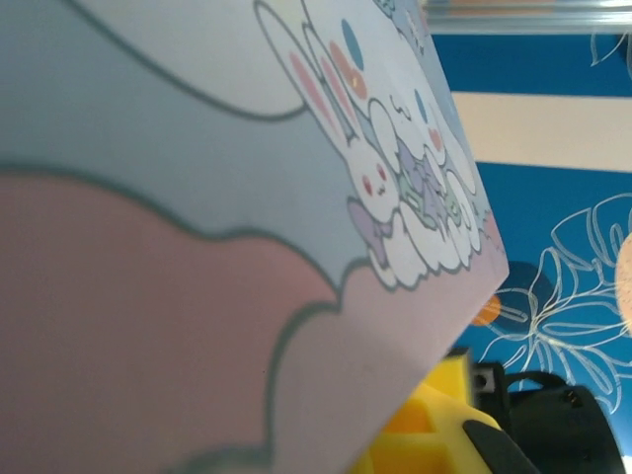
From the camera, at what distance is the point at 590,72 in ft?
1.948

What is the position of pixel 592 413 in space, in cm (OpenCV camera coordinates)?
(14.1, 9.1, 19.6)

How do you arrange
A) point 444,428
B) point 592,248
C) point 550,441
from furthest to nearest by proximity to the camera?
point 592,248
point 550,441
point 444,428

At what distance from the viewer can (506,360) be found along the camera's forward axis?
1.975ft

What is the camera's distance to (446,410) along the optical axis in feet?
0.217

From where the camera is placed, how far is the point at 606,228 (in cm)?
58.0

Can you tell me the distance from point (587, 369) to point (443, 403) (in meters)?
0.659

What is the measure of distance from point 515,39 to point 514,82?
0.070 metres

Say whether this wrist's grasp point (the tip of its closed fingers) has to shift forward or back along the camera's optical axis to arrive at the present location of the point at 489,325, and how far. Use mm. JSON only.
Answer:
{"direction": "forward", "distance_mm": 516}

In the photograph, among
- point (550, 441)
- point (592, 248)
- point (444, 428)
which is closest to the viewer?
point (444, 428)

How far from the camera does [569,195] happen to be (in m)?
0.593

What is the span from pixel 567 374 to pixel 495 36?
544 millimetres

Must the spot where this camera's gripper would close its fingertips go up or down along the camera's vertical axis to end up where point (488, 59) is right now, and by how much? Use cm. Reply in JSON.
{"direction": "up", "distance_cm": 31.9}

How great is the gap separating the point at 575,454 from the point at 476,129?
0.533 metres

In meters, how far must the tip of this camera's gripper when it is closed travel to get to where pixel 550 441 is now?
0.171

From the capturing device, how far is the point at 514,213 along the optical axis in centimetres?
60.8

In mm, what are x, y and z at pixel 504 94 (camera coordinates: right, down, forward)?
(301, -226, 619)

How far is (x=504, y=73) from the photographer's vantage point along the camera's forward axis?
0.620m

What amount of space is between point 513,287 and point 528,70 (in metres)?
0.346

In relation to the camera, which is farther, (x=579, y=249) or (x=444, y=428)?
(x=579, y=249)

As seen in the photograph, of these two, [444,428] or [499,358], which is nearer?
[444,428]

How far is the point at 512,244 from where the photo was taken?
60.8cm

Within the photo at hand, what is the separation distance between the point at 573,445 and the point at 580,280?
0.479 meters

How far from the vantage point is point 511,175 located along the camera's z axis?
2.008ft

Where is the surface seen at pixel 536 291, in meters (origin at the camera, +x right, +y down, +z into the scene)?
(0.341, 0.088, 0.597)

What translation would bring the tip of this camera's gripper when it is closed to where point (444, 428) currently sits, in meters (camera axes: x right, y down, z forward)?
(0.019, -0.004, -0.032)

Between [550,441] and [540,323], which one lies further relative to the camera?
[540,323]
